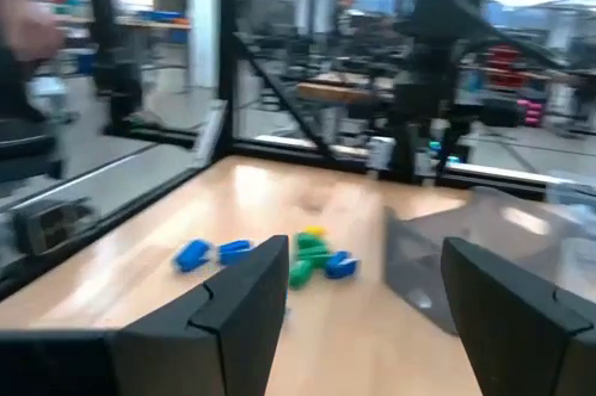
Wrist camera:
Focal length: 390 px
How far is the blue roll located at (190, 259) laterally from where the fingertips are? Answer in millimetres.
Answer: 164 millimetres left
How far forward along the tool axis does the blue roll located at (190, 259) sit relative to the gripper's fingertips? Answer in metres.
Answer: 0.256 metres
